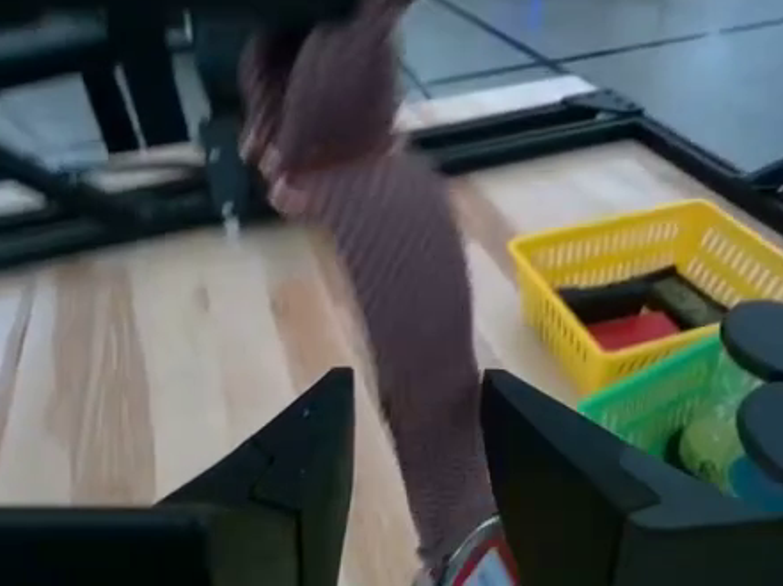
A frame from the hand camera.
finger-to-brown strip seen at (x=391, y=254) gap (inches): 1.1
